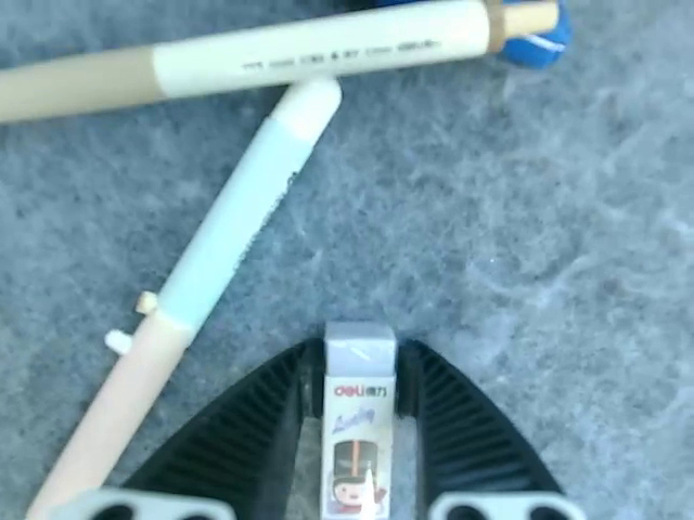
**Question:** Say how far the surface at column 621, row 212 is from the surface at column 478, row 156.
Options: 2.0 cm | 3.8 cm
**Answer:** 3.8 cm

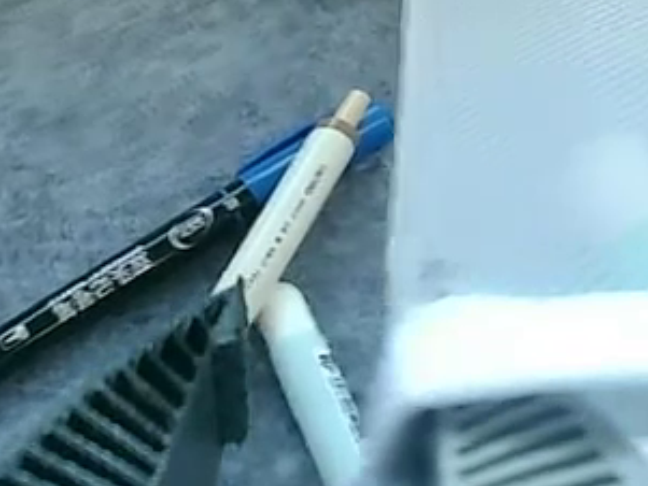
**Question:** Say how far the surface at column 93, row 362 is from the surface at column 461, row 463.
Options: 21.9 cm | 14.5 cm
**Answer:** 14.5 cm

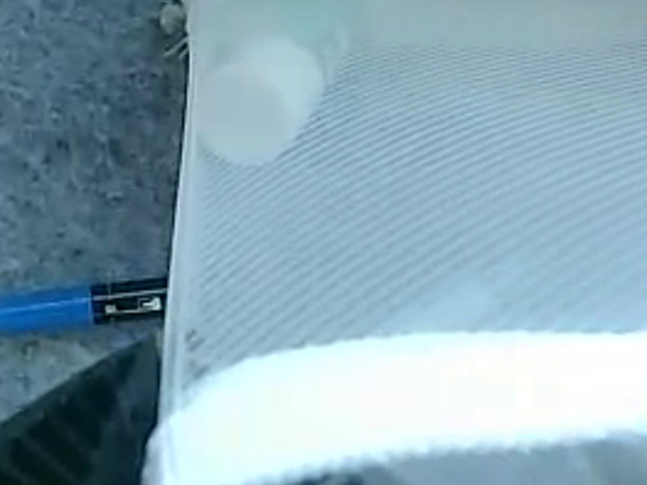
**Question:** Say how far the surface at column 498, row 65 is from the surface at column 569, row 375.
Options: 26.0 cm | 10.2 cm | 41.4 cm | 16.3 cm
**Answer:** 16.3 cm

